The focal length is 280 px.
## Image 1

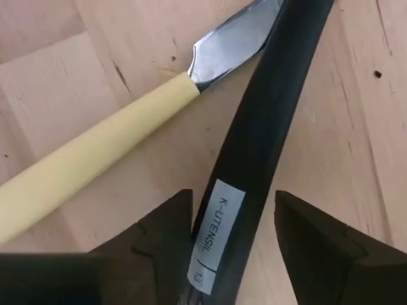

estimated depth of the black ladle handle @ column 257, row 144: 8.4 centimeters
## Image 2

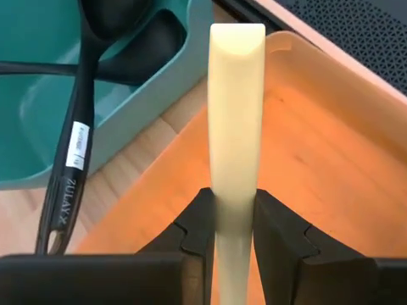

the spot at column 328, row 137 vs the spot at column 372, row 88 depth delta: 6.0 centimeters
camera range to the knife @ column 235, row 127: 9.3 centimeters
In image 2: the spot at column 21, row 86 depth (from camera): 33.7 centimeters
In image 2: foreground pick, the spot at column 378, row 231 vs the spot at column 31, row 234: the spot at column 378, row 231
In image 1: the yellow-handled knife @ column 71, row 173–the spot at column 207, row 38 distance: 7.1 centimeters
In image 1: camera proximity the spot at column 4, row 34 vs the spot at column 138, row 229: the spot at column 138, row 229
